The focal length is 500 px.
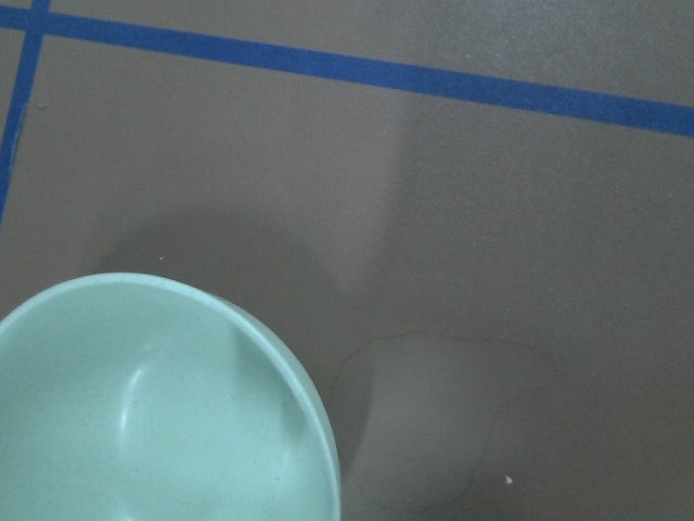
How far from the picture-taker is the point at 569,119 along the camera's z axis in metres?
0.181

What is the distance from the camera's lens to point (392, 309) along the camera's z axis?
0.192 metres

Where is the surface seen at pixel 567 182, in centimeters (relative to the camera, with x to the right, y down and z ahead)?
(8.0, -2.7, 18.1)

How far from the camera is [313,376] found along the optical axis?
19.8cm

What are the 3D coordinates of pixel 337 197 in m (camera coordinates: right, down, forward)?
(-0.004, -0.024, 0.198)

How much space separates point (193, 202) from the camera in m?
0.210

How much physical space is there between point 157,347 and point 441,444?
11.6 cm

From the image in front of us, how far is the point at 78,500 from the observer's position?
194 mm

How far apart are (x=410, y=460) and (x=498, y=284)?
0.074 meters

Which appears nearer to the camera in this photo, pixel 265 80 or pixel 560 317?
pixel 560 317

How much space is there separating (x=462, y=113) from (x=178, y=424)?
16.6 cm

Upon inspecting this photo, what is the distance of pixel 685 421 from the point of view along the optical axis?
0.171 metres

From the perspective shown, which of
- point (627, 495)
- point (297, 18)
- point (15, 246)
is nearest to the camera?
point (627, 495)

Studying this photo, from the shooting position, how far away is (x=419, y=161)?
0.192 metres

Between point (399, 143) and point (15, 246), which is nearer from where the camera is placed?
point (399, 143)

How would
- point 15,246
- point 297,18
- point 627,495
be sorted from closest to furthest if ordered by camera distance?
point 627,495 → point 297,18 → point 15,246

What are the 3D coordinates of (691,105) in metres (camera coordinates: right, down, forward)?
(0.120, -0.053, 0.173)

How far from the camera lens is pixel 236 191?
206mm

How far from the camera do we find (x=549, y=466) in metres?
0.180

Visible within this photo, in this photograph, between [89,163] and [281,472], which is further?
[89,163]

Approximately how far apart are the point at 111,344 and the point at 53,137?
0.104 m

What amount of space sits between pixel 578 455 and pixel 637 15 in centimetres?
15.8
